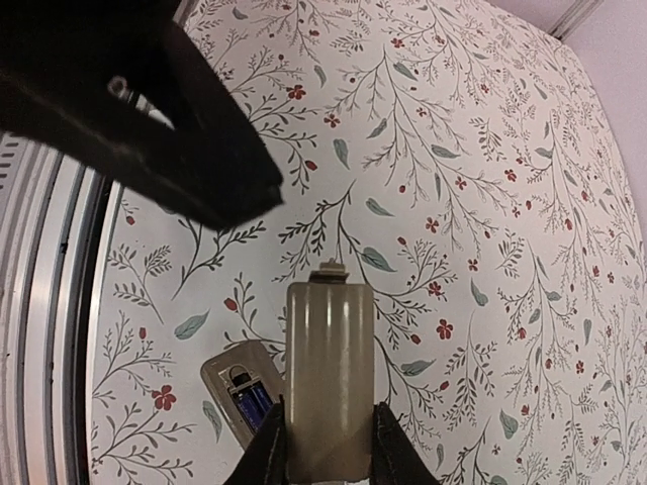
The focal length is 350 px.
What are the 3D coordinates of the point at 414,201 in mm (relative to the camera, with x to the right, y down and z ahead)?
(81, -35, 303)

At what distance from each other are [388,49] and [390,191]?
0.635 feet

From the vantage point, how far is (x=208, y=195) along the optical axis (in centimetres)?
5.0

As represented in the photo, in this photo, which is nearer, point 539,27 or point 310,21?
point 310,21

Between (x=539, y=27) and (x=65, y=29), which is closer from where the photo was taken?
(x=65, y=29)

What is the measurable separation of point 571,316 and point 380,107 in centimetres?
31.2

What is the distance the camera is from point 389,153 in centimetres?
31.3

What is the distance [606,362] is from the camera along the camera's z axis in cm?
31.0

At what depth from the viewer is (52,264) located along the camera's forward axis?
0.214 metres

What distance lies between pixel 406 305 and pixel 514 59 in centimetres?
43.8

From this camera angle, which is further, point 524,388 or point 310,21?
point 310,21

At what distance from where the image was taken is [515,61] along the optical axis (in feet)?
1.419

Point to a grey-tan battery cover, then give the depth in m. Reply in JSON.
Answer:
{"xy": [329, 379], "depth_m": 0.084}

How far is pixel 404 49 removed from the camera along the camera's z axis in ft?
1.211

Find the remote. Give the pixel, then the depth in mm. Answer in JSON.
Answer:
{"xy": [224, 376], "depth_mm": 207}

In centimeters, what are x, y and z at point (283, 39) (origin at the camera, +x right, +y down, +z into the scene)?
(-4.5, -21.6, 32.9)

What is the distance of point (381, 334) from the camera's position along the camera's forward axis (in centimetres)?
26.0

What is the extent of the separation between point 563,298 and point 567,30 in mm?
634

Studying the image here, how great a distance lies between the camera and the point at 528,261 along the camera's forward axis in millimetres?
317
